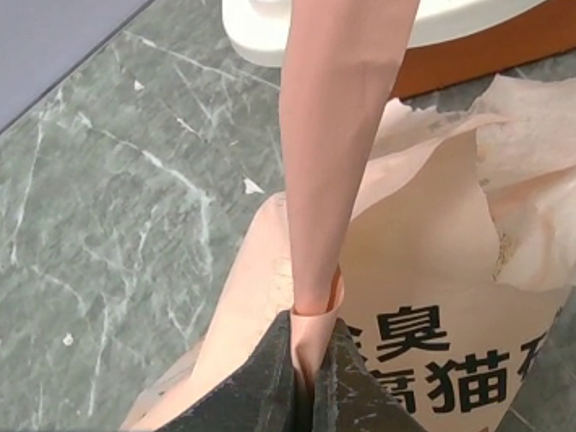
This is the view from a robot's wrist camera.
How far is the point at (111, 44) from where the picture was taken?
671 millimetres
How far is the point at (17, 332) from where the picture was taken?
508 millimetres
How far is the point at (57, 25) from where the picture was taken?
675 millimetres
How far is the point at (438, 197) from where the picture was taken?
165 millimetres
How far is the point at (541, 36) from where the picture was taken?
414 millimetres
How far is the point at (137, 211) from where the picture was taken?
525 millimetres
